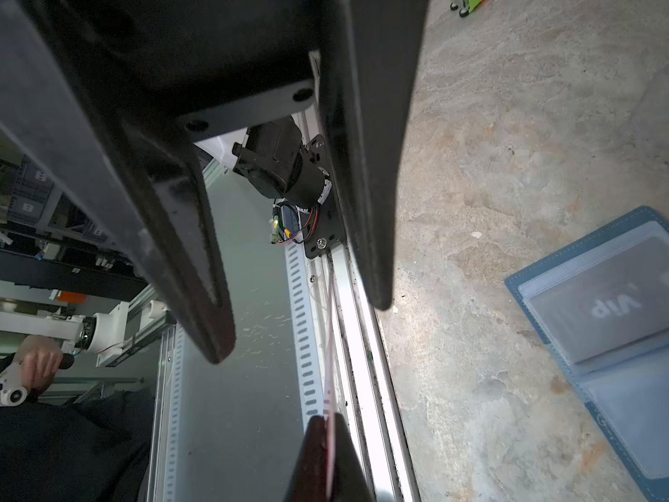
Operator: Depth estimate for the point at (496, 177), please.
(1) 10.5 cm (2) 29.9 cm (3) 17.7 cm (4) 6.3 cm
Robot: (2)
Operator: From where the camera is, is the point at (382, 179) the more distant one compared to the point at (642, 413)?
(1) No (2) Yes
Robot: (1)
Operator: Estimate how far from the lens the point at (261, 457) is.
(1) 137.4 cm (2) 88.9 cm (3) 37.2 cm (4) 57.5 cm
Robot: (3)
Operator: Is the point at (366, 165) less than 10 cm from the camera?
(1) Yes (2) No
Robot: (1)
